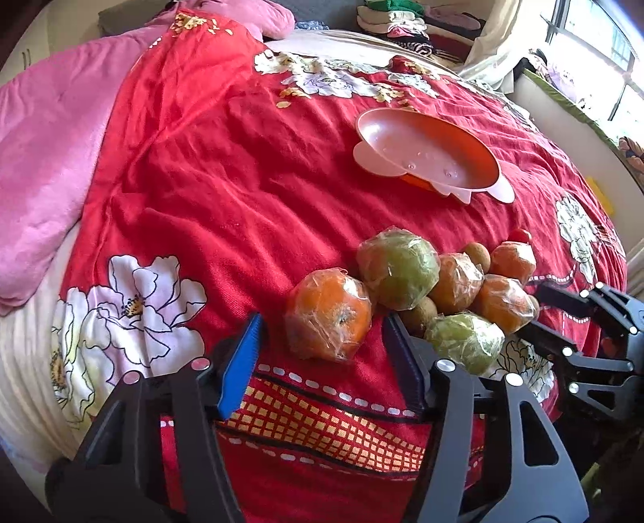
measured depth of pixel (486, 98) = 44 cm
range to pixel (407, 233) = 13 cm
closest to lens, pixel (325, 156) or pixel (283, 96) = Pixel (325, 156)
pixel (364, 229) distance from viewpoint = 17 cm
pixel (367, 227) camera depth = 17 cm
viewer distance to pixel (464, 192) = 17 cm
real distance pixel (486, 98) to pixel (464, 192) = 56 cm
